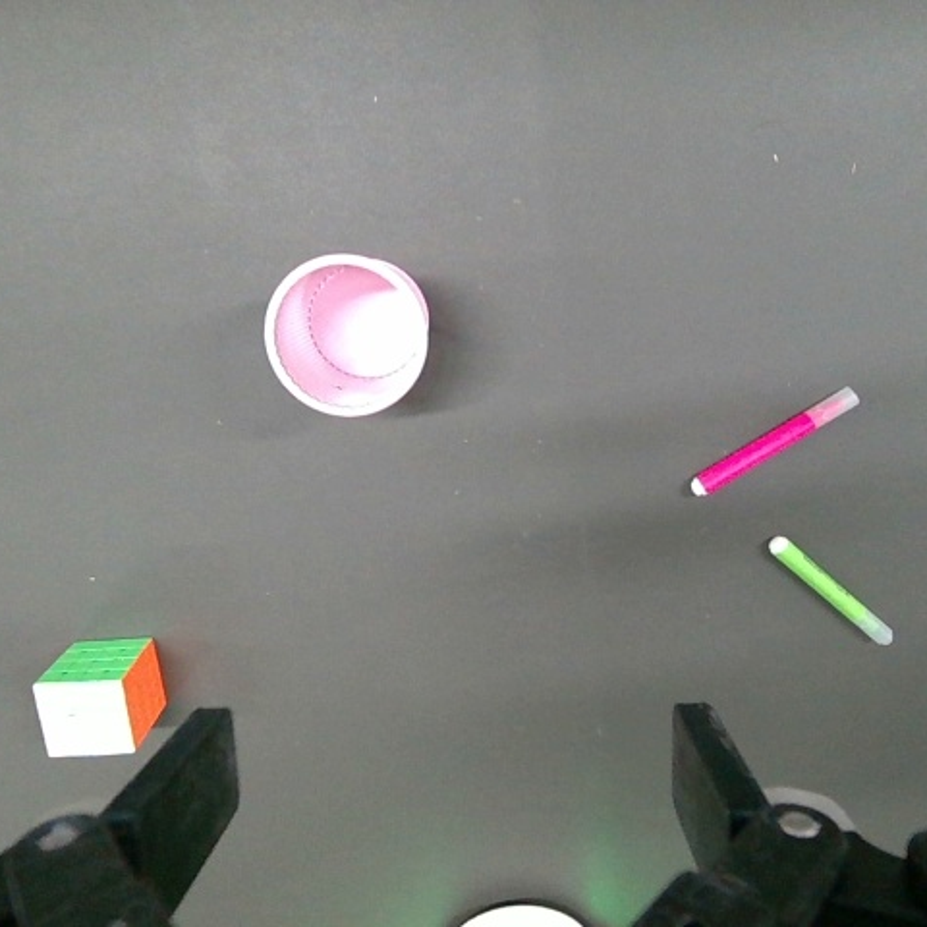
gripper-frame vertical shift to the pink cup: 5.3 in up
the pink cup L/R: left
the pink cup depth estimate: 19.9 in
